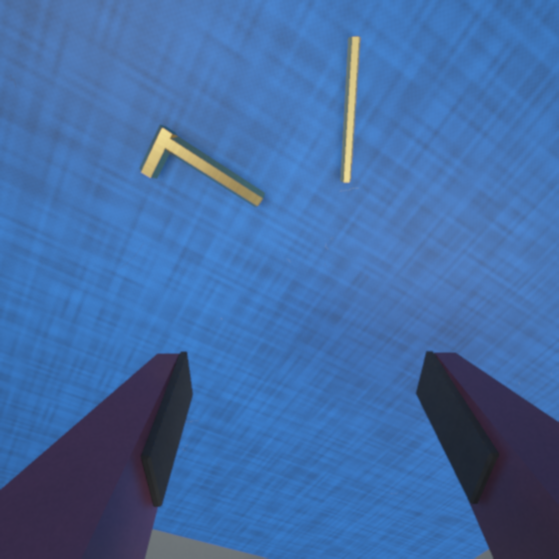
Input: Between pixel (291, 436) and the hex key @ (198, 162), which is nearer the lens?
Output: hex key @ (198, 162)
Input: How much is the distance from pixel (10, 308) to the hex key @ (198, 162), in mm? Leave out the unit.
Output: 127
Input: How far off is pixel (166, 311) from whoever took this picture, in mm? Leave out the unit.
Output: 182
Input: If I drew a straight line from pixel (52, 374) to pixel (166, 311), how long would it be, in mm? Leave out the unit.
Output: 82
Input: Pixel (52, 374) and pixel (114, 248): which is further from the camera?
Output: pixel (52, 374)
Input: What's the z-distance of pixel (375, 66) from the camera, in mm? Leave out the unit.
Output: 134
